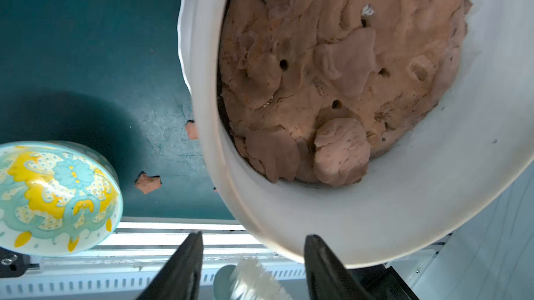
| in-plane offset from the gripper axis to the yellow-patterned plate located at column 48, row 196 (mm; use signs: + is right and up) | (-240, -76) |
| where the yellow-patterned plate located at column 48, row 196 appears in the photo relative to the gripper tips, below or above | above |
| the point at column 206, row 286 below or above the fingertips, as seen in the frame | below |
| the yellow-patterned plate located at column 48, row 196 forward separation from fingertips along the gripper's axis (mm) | 112 |
